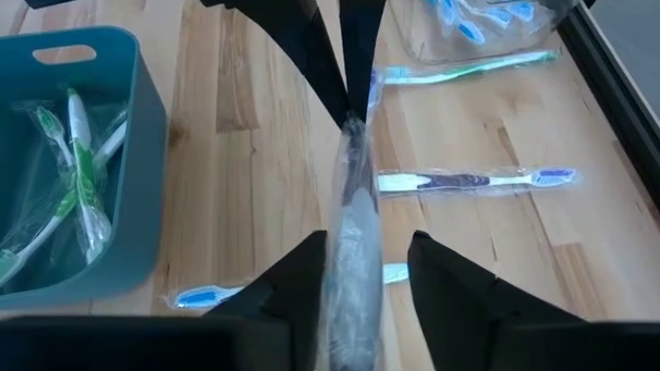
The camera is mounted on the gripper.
the point at 427,320 observed depth: 8.8 cm
the point at 597,227 observed depth: 27.4 cm
the point at 273,94 observed depth: 34.4 cm
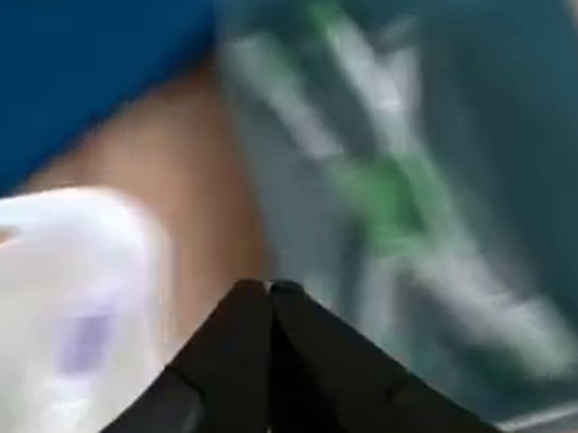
the point at 228,180 observed depth: 31.1 cm
the point at 526,322 observed depth: 30.0 cm
the point at 185,71 observed depth: 32.0 cm
